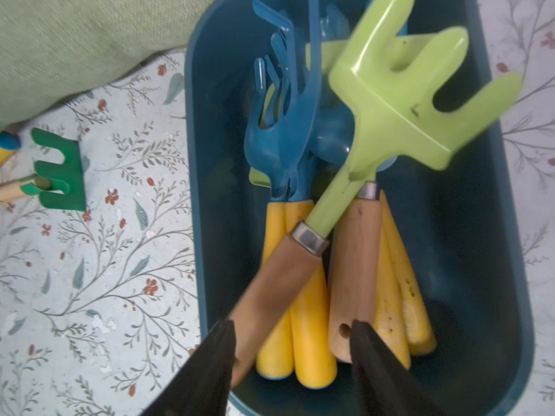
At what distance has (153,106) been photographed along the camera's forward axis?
0.241m

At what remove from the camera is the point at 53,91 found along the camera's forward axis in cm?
20.9

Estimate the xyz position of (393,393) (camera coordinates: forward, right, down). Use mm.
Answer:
(61, 31, 46)

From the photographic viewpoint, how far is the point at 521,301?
0.096m

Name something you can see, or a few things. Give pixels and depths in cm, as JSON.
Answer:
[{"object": "dark teal storage box", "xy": [484, 251], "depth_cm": 11.7}, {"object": "light green rake", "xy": [393, 89], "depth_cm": 9.7}]

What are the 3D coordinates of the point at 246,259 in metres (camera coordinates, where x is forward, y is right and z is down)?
(0.179, -0.023, 0.036)

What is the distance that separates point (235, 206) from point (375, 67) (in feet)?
0.398

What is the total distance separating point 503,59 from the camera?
15.6 cm

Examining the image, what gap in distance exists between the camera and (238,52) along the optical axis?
6.89 inches

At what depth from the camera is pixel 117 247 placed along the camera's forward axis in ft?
0.803

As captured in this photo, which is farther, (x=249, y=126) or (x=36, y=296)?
(x=36, y=296)

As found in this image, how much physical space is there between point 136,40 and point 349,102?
0.171 m

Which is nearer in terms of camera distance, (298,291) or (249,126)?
(298,291)

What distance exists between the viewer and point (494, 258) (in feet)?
0.357

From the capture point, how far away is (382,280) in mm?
132

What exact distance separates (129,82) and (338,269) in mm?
274

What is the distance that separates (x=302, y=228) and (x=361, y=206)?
0.033 m

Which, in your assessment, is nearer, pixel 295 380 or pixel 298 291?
pixel 298 291
